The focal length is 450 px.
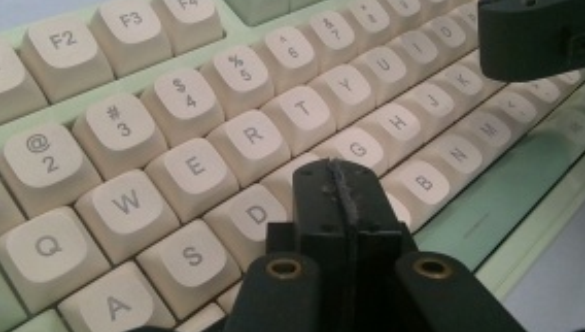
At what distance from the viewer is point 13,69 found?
106 mm

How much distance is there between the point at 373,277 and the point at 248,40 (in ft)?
0.312

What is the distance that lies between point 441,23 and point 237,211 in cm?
11.4

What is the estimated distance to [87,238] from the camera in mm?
95

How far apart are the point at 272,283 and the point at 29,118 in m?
0.081

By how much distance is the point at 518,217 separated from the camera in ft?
0.443

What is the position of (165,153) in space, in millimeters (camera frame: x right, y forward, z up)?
(-32, 111, 3)

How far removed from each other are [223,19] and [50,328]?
10.4 cm

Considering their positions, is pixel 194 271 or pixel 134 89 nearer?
pixel 194 271

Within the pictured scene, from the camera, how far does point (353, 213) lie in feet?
0.263

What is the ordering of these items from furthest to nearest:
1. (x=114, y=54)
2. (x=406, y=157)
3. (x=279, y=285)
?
(x=406, y=157) > (x=114, y=54) > (x=279, y=285)

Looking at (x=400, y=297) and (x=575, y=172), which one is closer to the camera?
(x=400, y=297)

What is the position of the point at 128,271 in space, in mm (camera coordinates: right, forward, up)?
(-35, 94, -23)

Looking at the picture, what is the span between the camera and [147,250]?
0.323 feet

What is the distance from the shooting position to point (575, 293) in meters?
0.159

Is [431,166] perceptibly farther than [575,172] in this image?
No

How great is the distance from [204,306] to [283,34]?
85 mm

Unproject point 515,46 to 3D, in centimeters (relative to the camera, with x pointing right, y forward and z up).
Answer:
(6.4, 13.0, 3.4)

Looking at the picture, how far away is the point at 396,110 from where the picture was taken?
5.60 inches

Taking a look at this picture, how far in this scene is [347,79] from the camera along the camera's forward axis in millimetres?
142

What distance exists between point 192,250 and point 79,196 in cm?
3.0

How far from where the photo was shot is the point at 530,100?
16.6cm

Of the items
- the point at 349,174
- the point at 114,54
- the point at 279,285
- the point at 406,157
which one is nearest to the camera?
the point at 279,285
